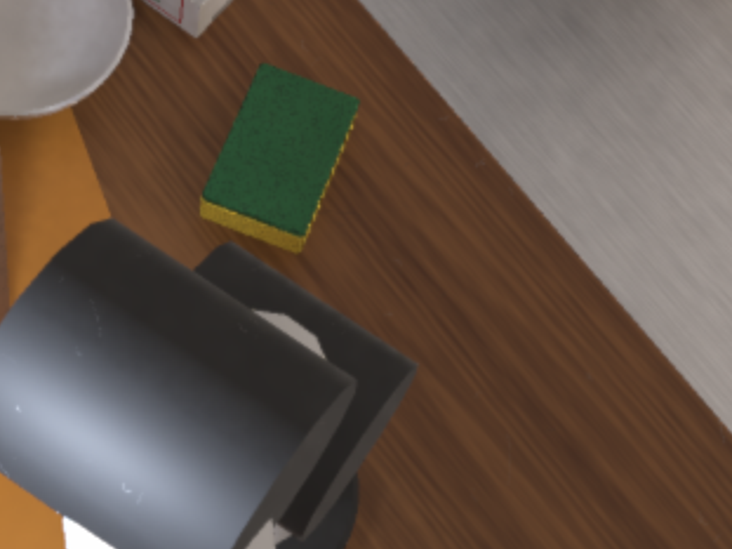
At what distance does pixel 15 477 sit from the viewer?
0.69 metres

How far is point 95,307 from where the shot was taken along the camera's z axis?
0.67 metres

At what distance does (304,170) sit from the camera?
1174 millimetres

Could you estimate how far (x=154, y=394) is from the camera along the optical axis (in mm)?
664

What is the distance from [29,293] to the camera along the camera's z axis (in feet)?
2.21
